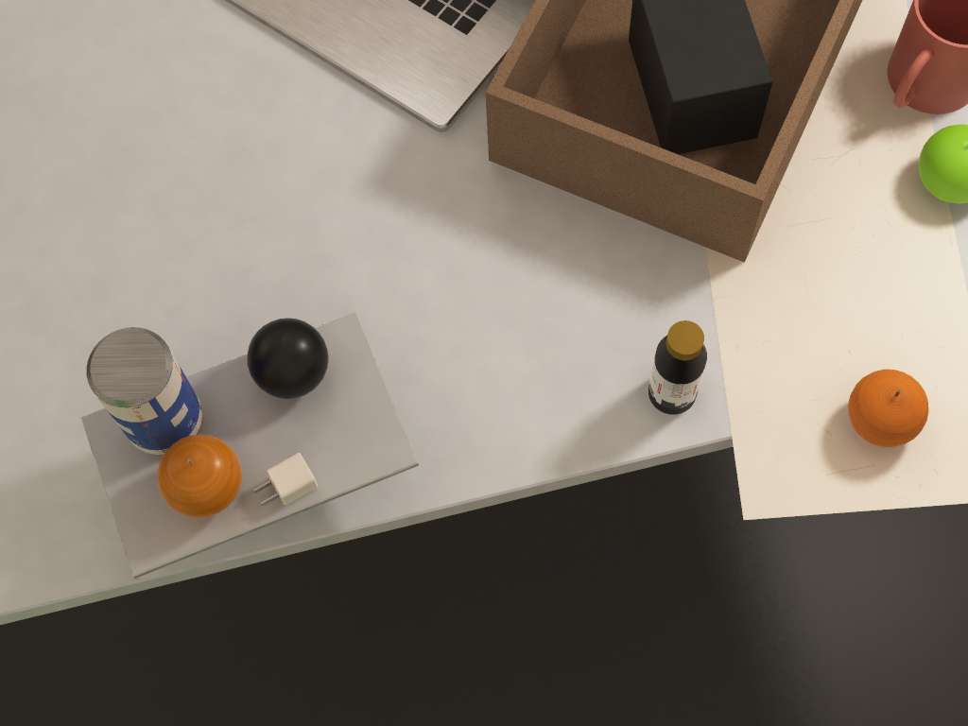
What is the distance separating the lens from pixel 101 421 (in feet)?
4.130

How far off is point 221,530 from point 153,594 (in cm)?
84.1

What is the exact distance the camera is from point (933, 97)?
1409mm

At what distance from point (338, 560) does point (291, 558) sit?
0.064 metres

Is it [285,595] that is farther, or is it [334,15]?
[285,595]

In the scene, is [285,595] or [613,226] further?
[285,595]

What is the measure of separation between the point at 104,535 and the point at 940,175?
31.78 inches

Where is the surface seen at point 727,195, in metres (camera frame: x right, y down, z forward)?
(0.209, -0.144, 1.288)

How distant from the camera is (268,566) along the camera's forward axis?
202.1 cm

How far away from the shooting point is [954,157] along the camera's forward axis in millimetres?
1344

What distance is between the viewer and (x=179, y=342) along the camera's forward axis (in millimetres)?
1367

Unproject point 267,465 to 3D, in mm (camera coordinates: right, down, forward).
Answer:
(-179, 85, 1240)

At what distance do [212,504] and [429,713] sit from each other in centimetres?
84.4

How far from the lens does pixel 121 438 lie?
1.253 metres

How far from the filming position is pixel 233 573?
79.48 inches

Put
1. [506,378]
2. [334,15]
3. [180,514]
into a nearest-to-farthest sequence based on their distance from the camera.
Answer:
[180,514] → [506,378] → [334,15]

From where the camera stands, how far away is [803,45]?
1.463 m
